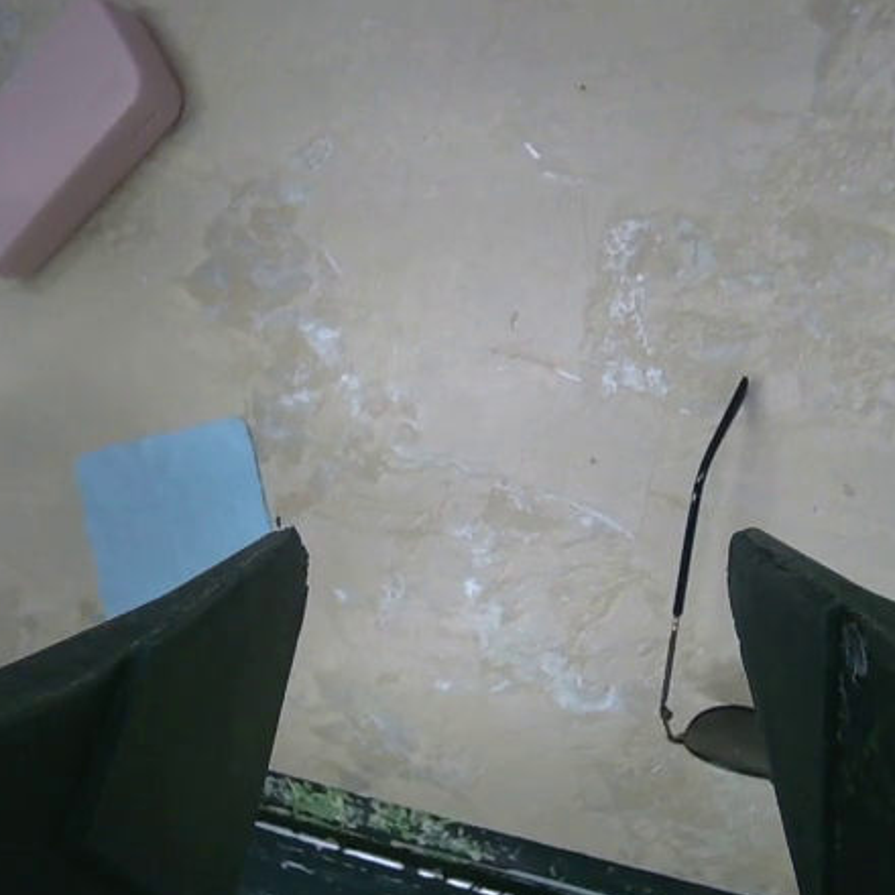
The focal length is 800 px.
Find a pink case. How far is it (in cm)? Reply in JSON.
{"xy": [94, 96], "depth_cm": 39.8}
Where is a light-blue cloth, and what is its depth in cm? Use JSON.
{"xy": [175, 503], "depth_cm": 44.6}
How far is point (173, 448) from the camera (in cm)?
44.3
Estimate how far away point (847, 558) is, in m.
0.320
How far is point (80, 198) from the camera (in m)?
0.425
